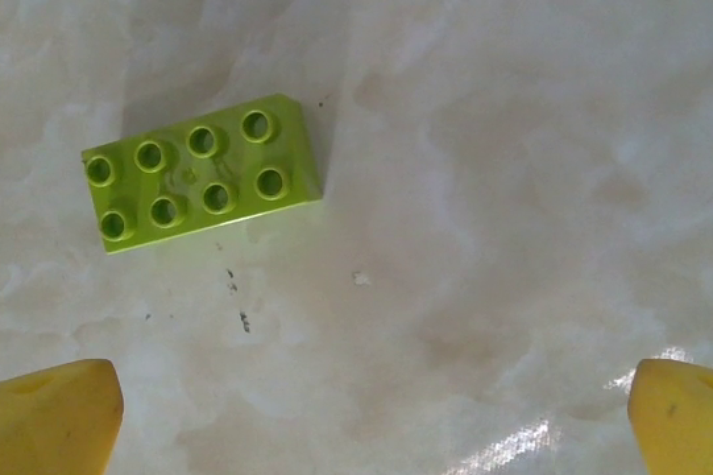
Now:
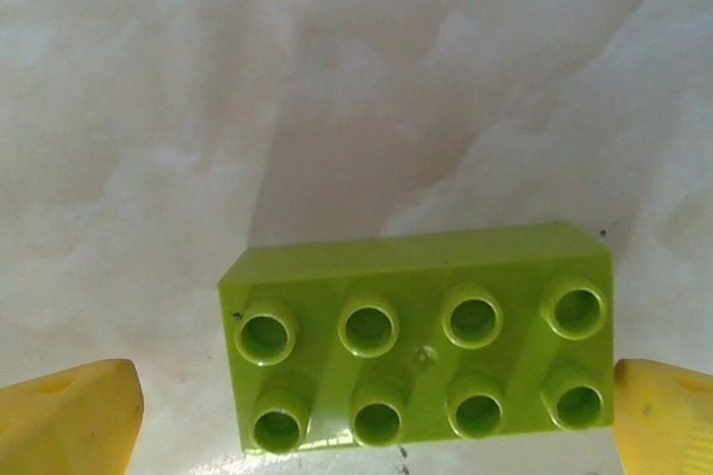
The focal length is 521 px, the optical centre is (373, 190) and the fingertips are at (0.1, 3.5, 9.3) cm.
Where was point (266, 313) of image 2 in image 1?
[98, 156]
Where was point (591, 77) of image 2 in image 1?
[291, 13]
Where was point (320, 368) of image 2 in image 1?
[138, 192]
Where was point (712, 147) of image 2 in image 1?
[375, 35]
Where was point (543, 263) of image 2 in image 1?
[239, 106]
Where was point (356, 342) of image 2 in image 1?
[145, 166]
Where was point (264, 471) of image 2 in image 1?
[149, 300]
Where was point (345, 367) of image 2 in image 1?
[150, 189]
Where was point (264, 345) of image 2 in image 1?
[103, 178]
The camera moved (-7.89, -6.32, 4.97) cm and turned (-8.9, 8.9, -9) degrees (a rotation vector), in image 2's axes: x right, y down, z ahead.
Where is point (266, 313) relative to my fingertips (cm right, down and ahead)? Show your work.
In image 1: (98, 156)
Lens distortion: small
Without the rotation = (98, 156) rotated by (8.9, -8.9, 9) degrees = (-9, 9)
Shift in y = 9 − 313 = -304 px
Pixels from centre = 9 − 190 = -181 px
Depth = (focal length × move down − pixels from centre × move ahead) ÷ shift = (521 × (-6.32) − (-181) × 4.97) ÷ (-304) = (-3292.72 − (-899.57)) ÷ (-304) = -2393.15 ÷ (-304) = 7.9 cm
Right of the camera = (x − centre x) × depth ÷ focal length = (266 − 373) × 7.9 ÷ 521 = -1.6 cm
Down from the camera = (y − centre y) × depth ÷ focal length = (313 − 190) × 7.9 ÷ 521 = 1.9 cm
Offset = (right, down, depth) − fingertips = (-1.6, 1.9, 7.9) − (0.1, 3.5, 9.3) = (-1.7, -1.6, -1.4) cm
Would the fingertips close on that exact spot? no
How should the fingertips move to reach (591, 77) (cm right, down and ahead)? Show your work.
In image 1: (291, 13)
Lens distortion: small
Without the rotation = (291, 13) rotated by (8.9, -8.9, 9) degrees = (235, -110)
Shift in x = 235 − 591 = -356 px
Pixels from centre = 235 − 373 = -138 px
Depth = (focal length × move right − pixels from centre × move ahead) ÷ shift = (521 × (-7.89) − (-138) × 4.97) ÷ (-356) = (-4110.69 − (-685.86)) ÷ (-356) = -3424.83 ÷ (-356) = 9.6 cm
Right of the camera = (x − centre x) × depth ÷ focal length = (591 − 373) × 9.6 ÷ 521 = 4.0 cm
Down from the camera = (y − centre y) × depth ÷ focal length = (77 − 190) × 9.6 ÷ 521 = -2.1 cm
Offset = (right, down, depth) − fingertips = (4.0, -2.1, 9.6) − (0.1, 3.5, 9.3) = (3.9, -5.6, 0.3) cm
Would the fingertips close on that exact spot? no
